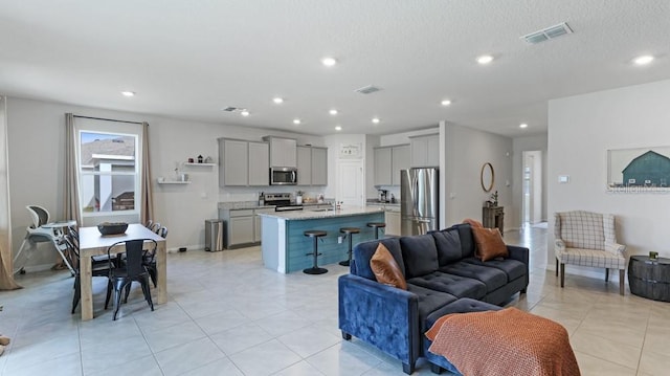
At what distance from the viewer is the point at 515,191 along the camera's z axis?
9445 millimetres

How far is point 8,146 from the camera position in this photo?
5.08 metres

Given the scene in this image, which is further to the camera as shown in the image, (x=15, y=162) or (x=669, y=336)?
(x=15, y=162)

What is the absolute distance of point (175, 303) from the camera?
383 centimetres

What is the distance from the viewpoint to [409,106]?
5.62 m

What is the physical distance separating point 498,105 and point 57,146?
24.3 feet

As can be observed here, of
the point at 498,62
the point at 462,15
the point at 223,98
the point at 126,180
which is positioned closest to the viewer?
the point at 462,15

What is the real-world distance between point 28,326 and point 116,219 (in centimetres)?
318

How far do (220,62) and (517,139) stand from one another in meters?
8.60

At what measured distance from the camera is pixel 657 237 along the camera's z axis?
4301 mm

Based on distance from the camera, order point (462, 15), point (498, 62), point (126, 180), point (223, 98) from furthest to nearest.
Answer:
1. point (126, 180)
2. point (223, 98)
3. point (498, 62)
4. point (462, 15)

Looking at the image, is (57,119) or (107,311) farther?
(57,119)

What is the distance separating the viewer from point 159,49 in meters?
3.24

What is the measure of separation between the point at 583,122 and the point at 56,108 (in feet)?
27.3

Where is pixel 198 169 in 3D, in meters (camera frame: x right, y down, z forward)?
(-2.92, -0.40, 7.01)

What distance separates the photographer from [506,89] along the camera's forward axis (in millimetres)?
4598

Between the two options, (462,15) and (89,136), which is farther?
(89,136)

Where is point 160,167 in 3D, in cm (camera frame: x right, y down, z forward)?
(-347, -42, 652)

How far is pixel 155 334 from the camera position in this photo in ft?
10.00

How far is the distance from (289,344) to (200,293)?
6.03 feet

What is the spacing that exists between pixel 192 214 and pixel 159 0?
17.1 feet

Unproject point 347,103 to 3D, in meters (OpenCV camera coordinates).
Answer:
(0.20, -1.39, 5.38)

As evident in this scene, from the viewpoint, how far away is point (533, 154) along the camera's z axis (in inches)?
429
